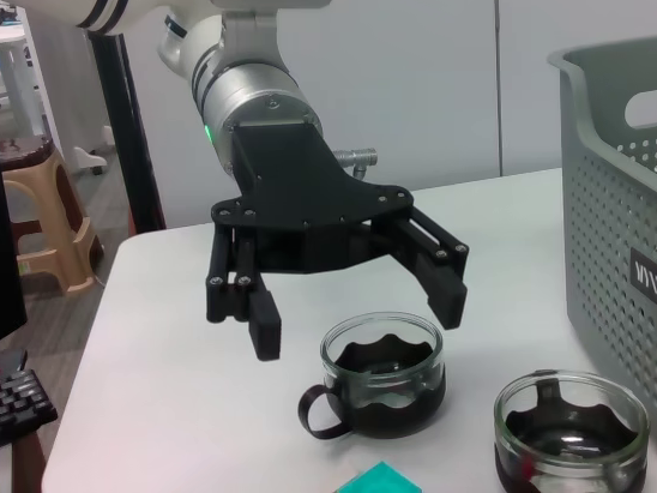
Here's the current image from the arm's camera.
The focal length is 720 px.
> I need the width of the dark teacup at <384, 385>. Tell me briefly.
Best guess: 0.07 m.
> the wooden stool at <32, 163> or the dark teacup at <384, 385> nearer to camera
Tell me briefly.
Should be the dark teacup.
